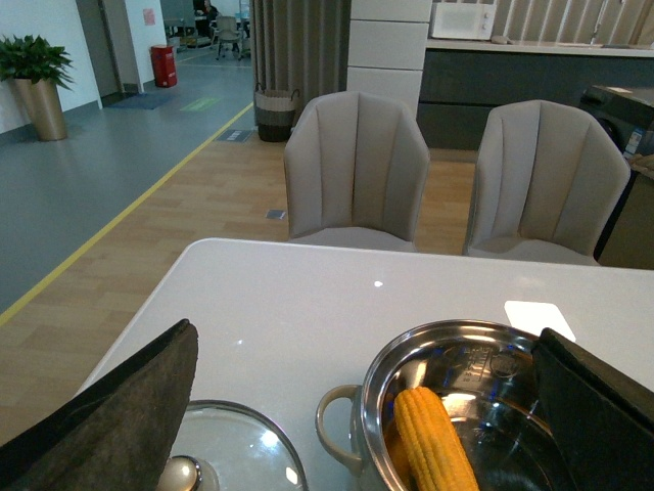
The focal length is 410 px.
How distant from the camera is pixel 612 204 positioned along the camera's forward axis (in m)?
1.309

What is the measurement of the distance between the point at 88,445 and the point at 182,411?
0.104ft

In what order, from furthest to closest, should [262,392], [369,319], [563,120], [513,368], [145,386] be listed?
[563,120]
[369,319]
[262,392]
[513,368]
[145,386]

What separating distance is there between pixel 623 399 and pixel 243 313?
0.619 m

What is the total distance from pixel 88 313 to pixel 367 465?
186.8 centimetres

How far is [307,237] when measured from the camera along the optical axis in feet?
4.877

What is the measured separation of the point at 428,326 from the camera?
16.43 inches

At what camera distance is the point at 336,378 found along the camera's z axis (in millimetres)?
548

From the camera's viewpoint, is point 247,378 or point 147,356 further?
point 247,378

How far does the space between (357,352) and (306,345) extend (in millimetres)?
76

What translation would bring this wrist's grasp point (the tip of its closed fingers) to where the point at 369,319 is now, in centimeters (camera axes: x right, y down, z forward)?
(6.1, 8.7, 55.3)

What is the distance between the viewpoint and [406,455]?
1.179 feet

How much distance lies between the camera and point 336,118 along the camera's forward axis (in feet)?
4.563

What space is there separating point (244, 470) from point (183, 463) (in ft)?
0.270

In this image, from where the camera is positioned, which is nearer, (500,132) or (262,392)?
(262,392)

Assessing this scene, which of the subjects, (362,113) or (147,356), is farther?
(362,113)

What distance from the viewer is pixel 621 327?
2.153 feet

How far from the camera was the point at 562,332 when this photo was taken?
0.641 meters

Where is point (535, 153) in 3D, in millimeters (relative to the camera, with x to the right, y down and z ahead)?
(717, -335, 1384)

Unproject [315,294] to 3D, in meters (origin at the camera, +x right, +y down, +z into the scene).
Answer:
(-0.018, 0.073, 0.709)

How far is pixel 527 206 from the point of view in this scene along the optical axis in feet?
4.791

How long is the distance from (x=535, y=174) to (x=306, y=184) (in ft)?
2.616

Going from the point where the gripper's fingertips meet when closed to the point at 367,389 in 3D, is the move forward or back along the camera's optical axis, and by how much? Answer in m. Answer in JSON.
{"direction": "forward", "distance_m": 0.252}

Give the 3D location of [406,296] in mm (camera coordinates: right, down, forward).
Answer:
(139, 76, 709)

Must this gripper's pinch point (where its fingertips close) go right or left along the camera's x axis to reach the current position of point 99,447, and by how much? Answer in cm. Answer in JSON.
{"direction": "left", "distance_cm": 4.5}

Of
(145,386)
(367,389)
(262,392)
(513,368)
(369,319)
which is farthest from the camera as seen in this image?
(369,319)

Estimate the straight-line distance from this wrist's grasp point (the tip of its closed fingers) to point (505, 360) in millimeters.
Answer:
367
